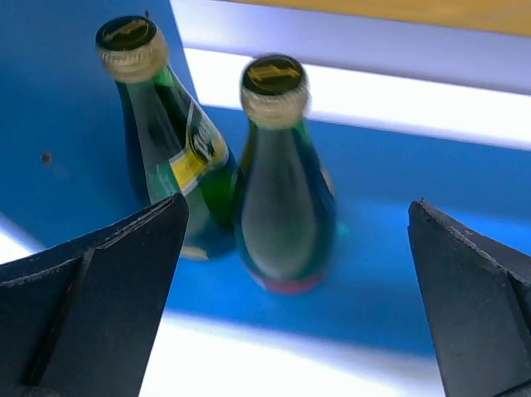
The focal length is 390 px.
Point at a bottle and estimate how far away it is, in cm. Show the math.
Position in the image: (179, 153)
Edge pixels: (127, 157), (208, 117)
Size in the image = sqrt((208 - 127)^2 + (157 - 117)^2) = 90 px
Physical size ≈ 5.0 cm
Depth = focal length * physical size / size in the image = 390 * 5.0 / 90 = 21.7 cm
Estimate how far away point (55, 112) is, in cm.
19.5
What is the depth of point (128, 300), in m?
0.105
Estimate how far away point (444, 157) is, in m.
0.367
